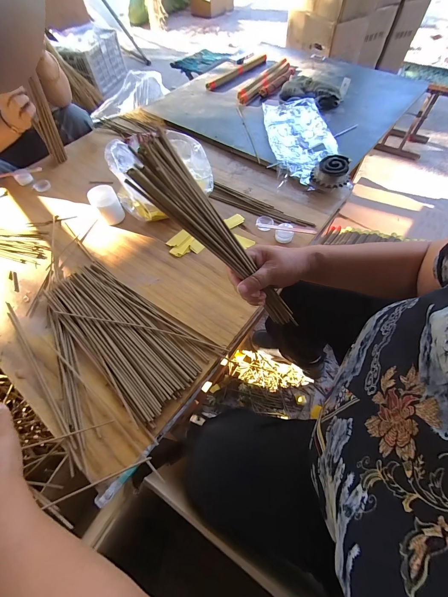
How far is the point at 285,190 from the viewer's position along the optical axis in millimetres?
583

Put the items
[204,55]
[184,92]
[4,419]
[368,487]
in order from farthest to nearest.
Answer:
[204,55]
[184,92]
[4,419]
[368,487]

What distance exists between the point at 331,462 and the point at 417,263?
0.27 meters

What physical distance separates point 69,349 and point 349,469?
41.8 centimetres

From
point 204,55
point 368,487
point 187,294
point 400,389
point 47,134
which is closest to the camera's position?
point 368,487

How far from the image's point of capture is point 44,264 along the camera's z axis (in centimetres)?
50.5

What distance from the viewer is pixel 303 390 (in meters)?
0.77

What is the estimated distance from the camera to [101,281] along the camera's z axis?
46.4 cm

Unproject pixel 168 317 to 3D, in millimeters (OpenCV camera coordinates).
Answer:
(-100, 35, 435)

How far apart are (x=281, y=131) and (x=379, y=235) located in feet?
1.80

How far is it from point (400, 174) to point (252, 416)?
1.50 metres

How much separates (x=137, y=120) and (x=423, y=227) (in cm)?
120.7

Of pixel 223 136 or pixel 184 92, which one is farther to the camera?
pixel 184 92

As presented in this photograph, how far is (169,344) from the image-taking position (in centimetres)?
40.6

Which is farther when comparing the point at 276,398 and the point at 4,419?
the point at 276,398

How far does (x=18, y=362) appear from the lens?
403 millimetres

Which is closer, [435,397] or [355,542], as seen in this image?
[355,542]

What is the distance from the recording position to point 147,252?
1.691 ft

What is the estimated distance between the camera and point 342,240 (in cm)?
96.9

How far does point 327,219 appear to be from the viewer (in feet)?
1.78

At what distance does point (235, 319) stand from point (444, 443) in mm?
314

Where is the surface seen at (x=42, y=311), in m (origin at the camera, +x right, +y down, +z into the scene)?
(-0.338, 0.025, 0.452)

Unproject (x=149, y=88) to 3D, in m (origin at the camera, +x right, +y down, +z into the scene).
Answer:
(-0.324, -0.913, 1.059)
